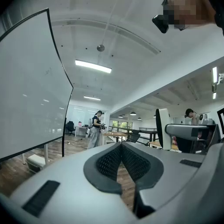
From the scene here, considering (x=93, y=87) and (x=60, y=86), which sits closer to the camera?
(x=60, y=86)

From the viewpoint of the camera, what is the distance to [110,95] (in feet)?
18.616

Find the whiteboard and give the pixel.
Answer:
(17, 87)

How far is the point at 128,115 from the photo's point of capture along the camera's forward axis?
6.118 m

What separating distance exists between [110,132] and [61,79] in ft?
8.081

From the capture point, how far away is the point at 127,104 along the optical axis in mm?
3188

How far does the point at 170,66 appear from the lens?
3.713 feet

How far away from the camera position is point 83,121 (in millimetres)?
5226

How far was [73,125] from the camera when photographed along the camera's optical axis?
4.837 metres

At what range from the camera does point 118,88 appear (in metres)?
4.526

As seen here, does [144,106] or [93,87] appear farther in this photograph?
[144,106]

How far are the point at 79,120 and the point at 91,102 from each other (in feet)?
6.209

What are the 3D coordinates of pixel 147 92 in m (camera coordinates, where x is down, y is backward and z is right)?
(-0.641, -1.912, 1.168)

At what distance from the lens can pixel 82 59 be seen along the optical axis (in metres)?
2.326

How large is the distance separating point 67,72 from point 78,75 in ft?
2.337

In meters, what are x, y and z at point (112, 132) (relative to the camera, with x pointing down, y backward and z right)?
(0.888, -2.809, 0.002)

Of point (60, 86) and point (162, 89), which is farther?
point (162, 89)

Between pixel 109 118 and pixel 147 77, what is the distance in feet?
15.875
